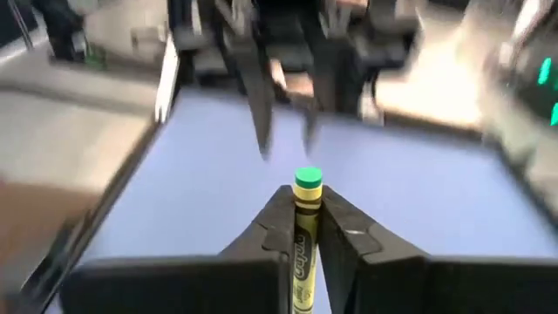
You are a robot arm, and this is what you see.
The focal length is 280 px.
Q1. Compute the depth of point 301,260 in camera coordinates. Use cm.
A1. 9.5 cm

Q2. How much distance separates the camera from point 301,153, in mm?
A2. 521 mm

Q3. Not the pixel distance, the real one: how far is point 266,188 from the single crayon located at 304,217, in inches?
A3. 14.1 in

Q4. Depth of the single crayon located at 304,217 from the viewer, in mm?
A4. 91 mm

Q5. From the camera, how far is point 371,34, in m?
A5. 0.189 m

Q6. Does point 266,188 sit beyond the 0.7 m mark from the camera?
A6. no

